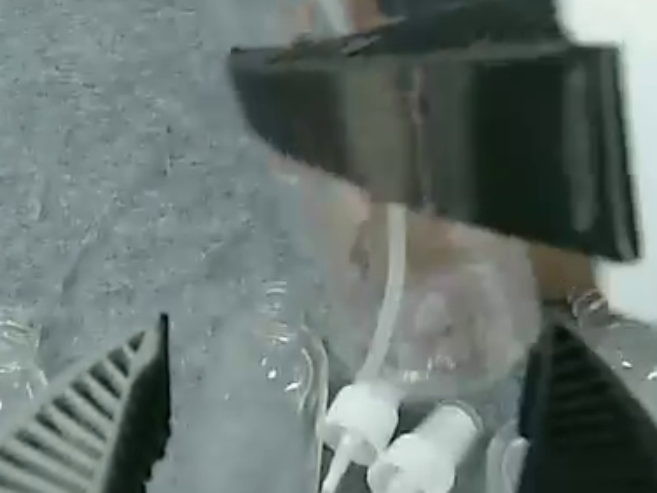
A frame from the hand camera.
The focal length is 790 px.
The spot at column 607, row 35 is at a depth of 7.8 cm.
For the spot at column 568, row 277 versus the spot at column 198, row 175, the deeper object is the spot at column 198, row 175.
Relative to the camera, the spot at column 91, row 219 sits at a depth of 39.1 cm.
